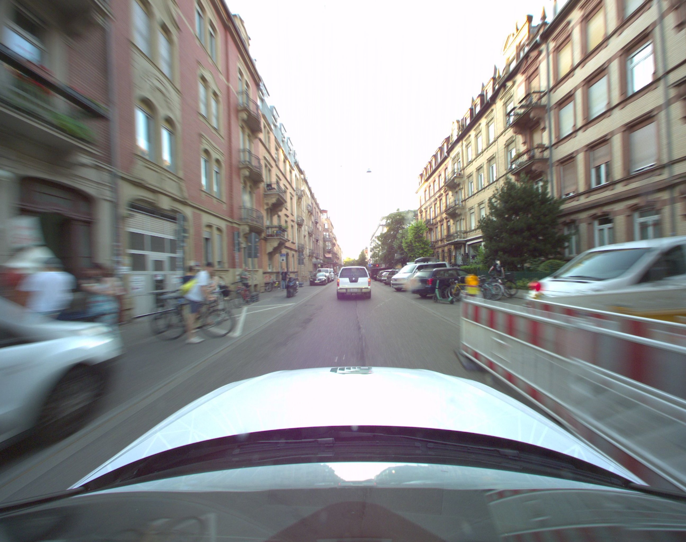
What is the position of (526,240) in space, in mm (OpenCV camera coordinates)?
(10256, -1646, 14769)

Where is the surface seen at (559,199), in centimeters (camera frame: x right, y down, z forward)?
(1234, -400, 1495)

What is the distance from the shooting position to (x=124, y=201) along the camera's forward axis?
7.81 meters

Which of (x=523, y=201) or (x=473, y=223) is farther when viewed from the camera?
(x=473, y=223)

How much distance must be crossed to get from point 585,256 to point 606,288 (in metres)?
1.77

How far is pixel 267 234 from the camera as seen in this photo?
20572 mm

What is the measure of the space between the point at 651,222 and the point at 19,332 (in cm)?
810

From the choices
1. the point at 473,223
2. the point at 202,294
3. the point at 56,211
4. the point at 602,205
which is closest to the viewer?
the point at 202,294

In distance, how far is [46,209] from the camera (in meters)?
5.86

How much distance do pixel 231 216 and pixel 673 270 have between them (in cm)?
1665

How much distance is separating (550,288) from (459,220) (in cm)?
2707

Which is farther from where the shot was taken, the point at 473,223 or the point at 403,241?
the point at 403,241

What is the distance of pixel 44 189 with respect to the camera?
19.5 ft

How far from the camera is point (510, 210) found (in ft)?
51.8

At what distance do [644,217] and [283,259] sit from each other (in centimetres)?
2151

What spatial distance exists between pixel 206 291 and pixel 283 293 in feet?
41.4

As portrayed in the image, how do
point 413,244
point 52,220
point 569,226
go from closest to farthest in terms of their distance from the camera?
point 52,220, point 569,226, point 413,244

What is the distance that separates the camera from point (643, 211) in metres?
4.31

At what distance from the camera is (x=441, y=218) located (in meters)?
36.9

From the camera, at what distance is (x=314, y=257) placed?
47780mm

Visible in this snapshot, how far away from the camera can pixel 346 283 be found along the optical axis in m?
13.0

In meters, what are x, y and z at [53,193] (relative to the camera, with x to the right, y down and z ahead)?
(-7.04, -1.80, 6.15)

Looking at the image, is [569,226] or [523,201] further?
[569,226]
